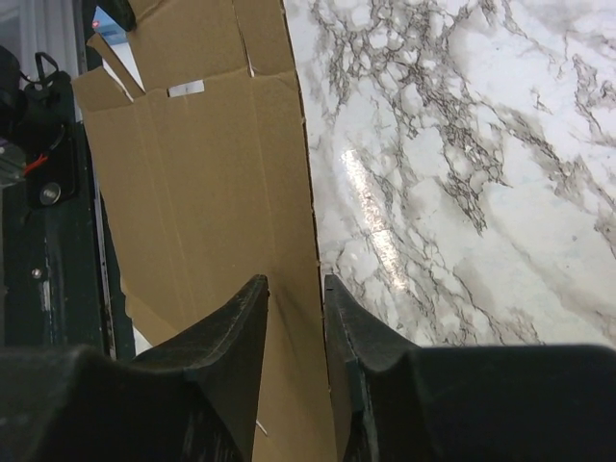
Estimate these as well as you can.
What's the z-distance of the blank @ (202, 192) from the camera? Approximately 0.202 m.
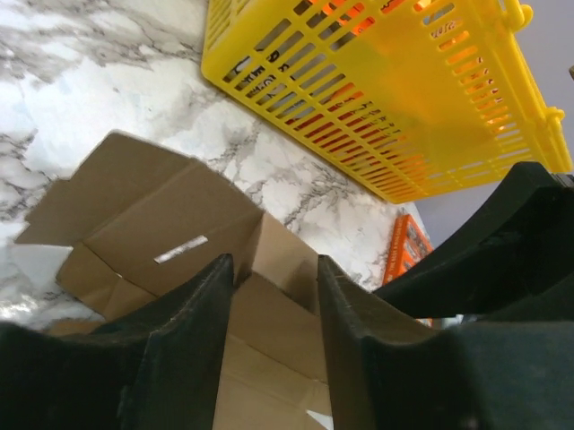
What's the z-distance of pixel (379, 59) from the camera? Approximately 0.299 m.
